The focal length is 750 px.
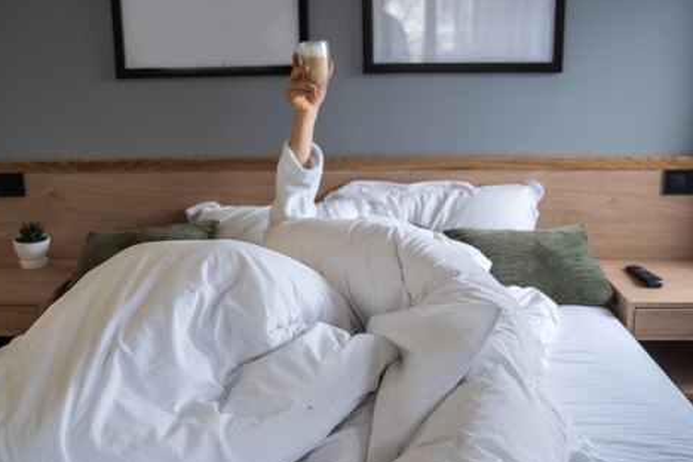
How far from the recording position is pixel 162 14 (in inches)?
99.1

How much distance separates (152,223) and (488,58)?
1.30m

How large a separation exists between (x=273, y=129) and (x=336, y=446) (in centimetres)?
161

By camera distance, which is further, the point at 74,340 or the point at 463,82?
the point at 463,82

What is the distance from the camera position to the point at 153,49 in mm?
2547

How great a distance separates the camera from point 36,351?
1.23 metres

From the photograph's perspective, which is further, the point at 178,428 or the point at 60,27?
the point at 60,27

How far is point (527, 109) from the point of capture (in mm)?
2553

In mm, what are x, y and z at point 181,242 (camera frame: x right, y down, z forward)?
(-313, 23, 1408)

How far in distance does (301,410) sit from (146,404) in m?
0.24

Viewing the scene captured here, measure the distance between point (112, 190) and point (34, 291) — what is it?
467 mm

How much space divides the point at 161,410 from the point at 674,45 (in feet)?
6.93

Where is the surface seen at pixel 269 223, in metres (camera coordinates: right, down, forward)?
(-0.23, -0.02, 2.19)

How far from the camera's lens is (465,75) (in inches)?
99.9

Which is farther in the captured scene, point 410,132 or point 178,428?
point 410,132

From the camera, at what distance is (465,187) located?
2.49m

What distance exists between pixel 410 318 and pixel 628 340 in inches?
37.8

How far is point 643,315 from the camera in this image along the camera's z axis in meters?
2.18

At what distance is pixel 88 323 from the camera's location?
126cm

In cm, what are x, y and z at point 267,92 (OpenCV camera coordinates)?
(-27, -48, 258)

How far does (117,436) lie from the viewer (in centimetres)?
107
